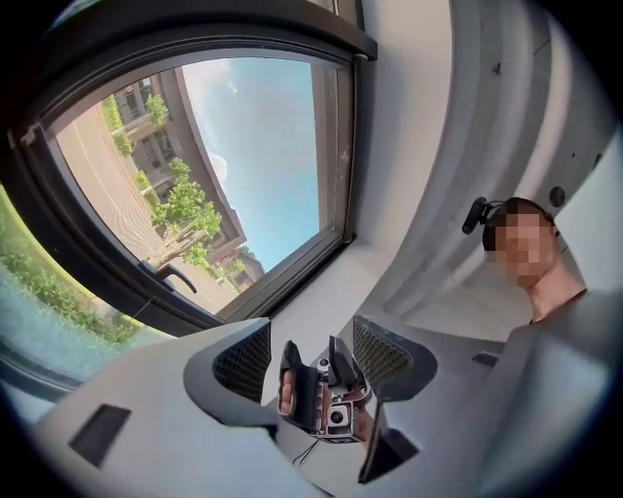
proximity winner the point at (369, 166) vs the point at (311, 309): The point at (369, 166).
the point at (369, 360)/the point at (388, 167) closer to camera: The point at (369, 360).
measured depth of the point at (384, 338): 0.075m.
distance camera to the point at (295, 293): 0.662m.
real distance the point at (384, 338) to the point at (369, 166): 0.616m.
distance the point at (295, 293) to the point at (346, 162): 0.595m.
